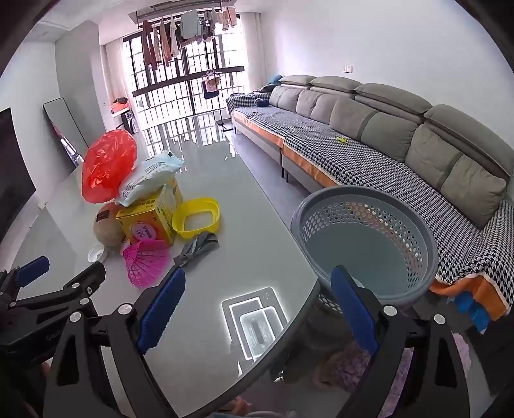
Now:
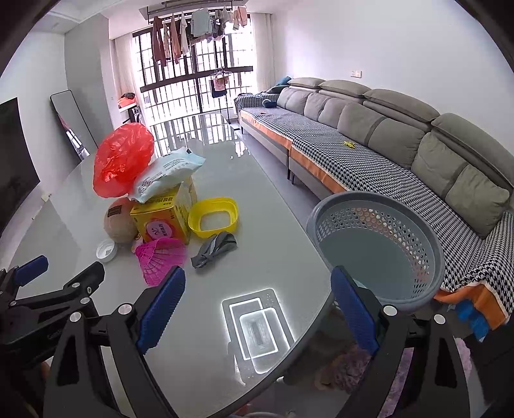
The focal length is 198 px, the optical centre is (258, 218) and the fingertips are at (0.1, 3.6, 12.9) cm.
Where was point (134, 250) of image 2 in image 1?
[122, 252]
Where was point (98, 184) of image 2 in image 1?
[85, 190]
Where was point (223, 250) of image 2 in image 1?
[204, 250]
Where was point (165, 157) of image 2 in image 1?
[147, 161]
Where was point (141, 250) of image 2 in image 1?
[127, 252]
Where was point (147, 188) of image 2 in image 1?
[130, 192]
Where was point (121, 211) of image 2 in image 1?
[108, 215]
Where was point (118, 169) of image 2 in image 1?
[103, 175]
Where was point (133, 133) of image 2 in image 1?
[116, 140]
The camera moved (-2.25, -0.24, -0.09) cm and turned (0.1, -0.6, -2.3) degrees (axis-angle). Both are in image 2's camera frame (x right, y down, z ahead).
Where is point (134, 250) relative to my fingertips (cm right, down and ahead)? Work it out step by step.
Same point in image 1: (122, 252)
Lens distortion: too large to triangulate
Depth by eye: about 24.5 cm
Right of the camera: about -18.0 cm
Down from the camera: about 4.7 cm
From the fingertips = (right, down, depth) - fingertips = (-18.0, 4.7, 24.5) - (0.1, 3.6, 12.9) = (-18.1, 1.1, 11.6) cm
Is that point where the fingertips would close? no
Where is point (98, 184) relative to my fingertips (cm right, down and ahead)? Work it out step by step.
Same point in image 1: (85, 190)
Lens distortion: too large to triangulate
Depth by eye: about 20.3 cm
Right of the camera: about -22.0 cm
Down from the camera: about -4.7 cm
From the fingertips = (right, down, depth) - fingertips = (-22.0, -4.7, 20.3) - (0.1, 3.6, 12.9) = (-22.1, -8.3, 7.4) cm
Is that point where the fingertips would close? no
